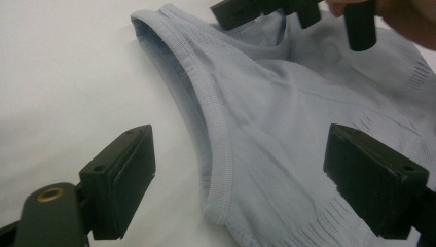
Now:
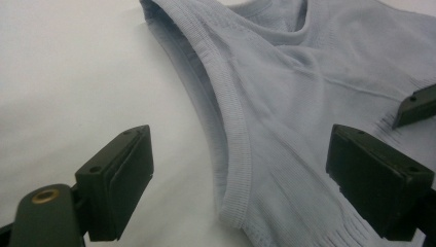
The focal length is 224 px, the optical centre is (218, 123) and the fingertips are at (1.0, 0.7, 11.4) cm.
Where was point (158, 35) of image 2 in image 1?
[149, 51]
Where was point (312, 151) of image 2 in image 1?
[286, 154]
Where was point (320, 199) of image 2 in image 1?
[294, 196]
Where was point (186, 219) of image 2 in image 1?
[175, 220]
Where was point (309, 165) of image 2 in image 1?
[283, 166]
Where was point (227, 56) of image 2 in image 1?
[211, 69]
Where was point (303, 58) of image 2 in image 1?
[280, 70]
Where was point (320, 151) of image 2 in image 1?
[294, 154]
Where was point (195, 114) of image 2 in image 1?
[183, 123]
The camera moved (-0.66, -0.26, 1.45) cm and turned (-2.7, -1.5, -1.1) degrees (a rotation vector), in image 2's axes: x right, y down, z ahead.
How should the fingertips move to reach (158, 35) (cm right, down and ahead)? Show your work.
In image 1: (149, 51)
Lens distortion: small
Corrected for the turn = (149, 51) rotated by (2.7, 1.5, 1.1) degrees = (156, 38)
Shift in y = 38 - 35 = 3 px, too small to triangulate
Estimated depth ≈ 20.3 cm
Right of the camera = (x - centre x) × depth / focal length = (158 - 218) × 20.3 / 224 = -5.4 cm
Down from the camera = (y - centre y) × depth / focal length = (35 - 123) × 20.3 / 224 = -8.0 cm
Offset = (right, down, depth) - fingertips = (-5.4, -8.0, 20.3) - (1.0, 0.7, 11.4) = (-6.4, -8.7, 8.9) cm
Between the fingers? no
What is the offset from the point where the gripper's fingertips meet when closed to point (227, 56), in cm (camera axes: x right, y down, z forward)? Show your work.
In image 1: (211, 69)
Lens distortion: small
Corrected for the turn = (211, 69) rotated by (2.7, 1.5, 1.1) degrees = (218, 58)
Shift in x = 218 - 227 = -9 px, too small to triangulate
Estimated depth ≈ 16.4 cm
Right of the camera = (x - centre x) × depth / focal length = (227 - 218) × 16.4 / 224 = 0.7 cm
Down from the camera = (y - centre y) × depth / focal length = (56 - 123) × 16.4 / 224 = -4.9 cm
Offset = (right, down, depth) - fingertips = (0.7, -4.9, 16.4) - (1.0, 0.7, 11.4) = (-0.3, -5.6, 5.0) cm
Between the fingers? no
